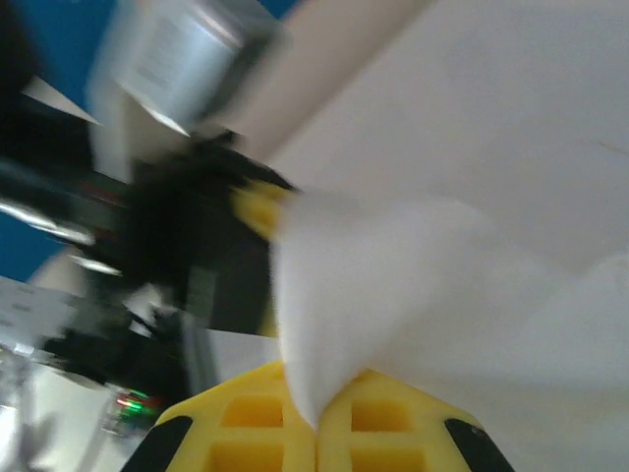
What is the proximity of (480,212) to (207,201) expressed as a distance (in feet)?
0.871

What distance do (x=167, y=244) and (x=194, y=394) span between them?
33.8 cm

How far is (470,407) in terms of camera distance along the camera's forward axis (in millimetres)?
245

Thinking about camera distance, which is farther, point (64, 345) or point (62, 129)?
point (64, 345)

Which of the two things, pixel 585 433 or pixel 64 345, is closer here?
pixel 585 433

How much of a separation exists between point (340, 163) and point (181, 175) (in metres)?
0.387

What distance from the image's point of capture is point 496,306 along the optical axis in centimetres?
26.9

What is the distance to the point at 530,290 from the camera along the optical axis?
0.877 ft

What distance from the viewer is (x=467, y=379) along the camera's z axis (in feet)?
0.827

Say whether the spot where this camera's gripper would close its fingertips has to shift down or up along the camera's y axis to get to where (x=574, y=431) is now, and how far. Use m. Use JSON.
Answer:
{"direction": "down", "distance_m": 0.075}

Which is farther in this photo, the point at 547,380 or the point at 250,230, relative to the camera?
the point at 547,380

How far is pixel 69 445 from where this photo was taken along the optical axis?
1.759 ft

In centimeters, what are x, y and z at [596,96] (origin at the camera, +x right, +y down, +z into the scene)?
(24.4, -12.0, 32.9)

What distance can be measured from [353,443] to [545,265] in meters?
0.270

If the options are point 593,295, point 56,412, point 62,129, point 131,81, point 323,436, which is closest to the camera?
point 323,436

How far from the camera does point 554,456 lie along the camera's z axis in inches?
8.35

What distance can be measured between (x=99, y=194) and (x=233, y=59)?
0.075 metres

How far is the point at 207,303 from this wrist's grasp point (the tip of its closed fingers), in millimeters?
72

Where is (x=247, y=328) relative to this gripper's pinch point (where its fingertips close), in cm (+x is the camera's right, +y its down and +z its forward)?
(-2.7, 0.3, 5.9)

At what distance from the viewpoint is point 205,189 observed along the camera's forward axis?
15.1cm

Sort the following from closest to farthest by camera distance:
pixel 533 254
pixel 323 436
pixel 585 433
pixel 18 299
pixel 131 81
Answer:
pixel 323 436
pixel 131 81
pixel 585 433
pixel 533 254
pixel 18 299

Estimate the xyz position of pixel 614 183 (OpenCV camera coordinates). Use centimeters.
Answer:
(22.0, -3.8, 27.8)

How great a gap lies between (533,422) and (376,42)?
641mm

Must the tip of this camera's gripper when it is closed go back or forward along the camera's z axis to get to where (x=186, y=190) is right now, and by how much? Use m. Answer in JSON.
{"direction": "forward", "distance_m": 0.054}

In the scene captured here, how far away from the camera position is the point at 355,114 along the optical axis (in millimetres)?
567

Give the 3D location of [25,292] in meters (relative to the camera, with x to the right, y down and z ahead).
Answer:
(-0.290, 0.057, 0.386)

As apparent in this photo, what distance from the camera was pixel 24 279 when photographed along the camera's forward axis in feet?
2.133
